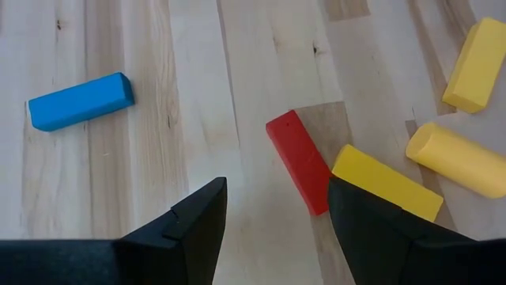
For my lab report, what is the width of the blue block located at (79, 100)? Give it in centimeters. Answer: 2.8 cm
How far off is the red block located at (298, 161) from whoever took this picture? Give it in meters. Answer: 0.184 m
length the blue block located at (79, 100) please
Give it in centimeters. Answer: 7.9 cm
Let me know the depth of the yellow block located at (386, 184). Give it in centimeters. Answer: 17.8 cm
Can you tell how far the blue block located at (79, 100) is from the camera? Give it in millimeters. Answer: 199 mm
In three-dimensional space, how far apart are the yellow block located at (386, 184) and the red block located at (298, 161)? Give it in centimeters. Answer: 6.3 cm
